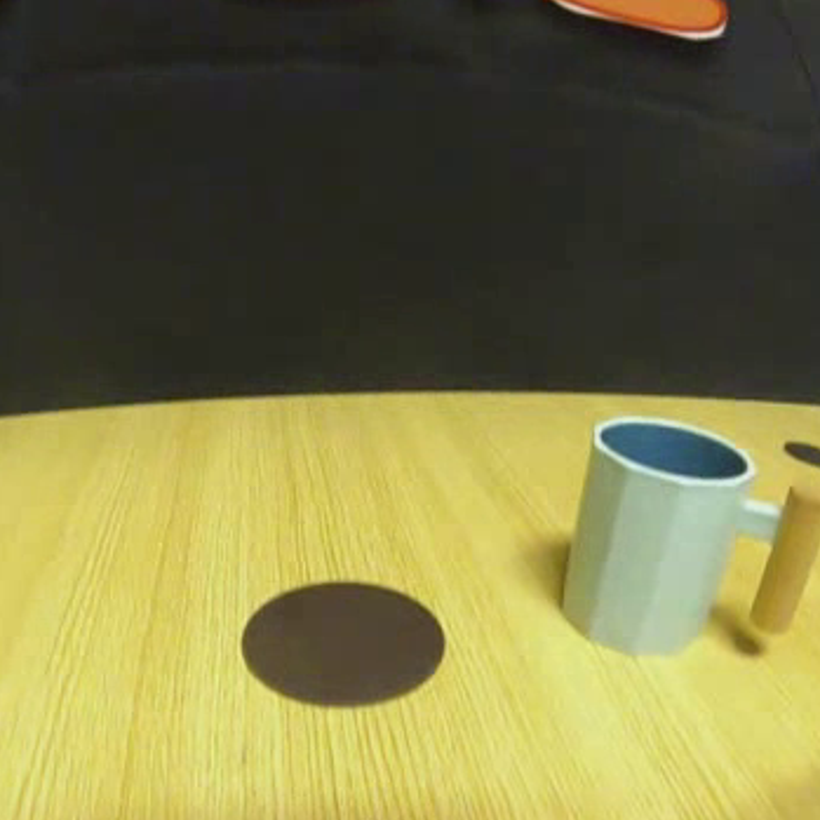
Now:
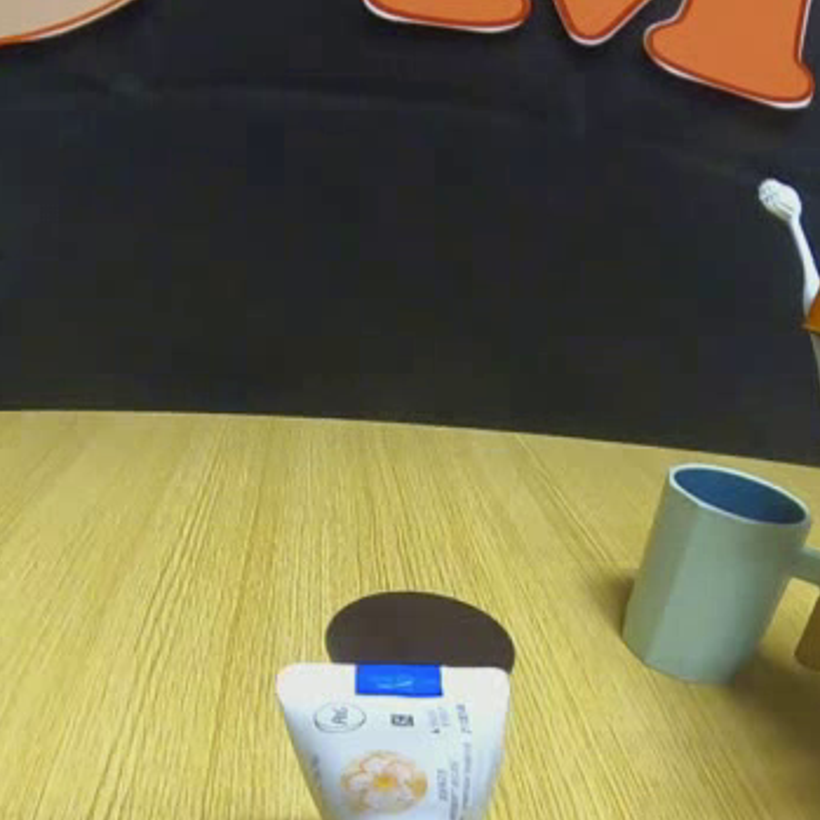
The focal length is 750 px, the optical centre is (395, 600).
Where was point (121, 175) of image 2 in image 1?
[5, 173]
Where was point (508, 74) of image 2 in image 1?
[396, 27]
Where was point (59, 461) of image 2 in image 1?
out of view
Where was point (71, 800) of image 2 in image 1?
out of view
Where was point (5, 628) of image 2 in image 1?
out of view
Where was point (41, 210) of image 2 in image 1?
out of view
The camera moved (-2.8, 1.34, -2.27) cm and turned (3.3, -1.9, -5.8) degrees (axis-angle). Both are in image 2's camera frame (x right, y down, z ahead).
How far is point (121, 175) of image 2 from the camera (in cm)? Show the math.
In image 1: (5, 173)
Lens distortion: too large to triangulate
Depth by eye ≈ 50.7 cm
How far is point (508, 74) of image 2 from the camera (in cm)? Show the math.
In image 1: (396, 27)
Lens distortion: too large to triangulate
Depth by eye ≈ 47.6 cm
